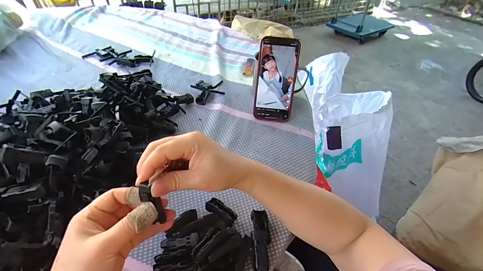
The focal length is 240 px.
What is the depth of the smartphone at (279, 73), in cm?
47.1
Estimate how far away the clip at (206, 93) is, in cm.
54.1
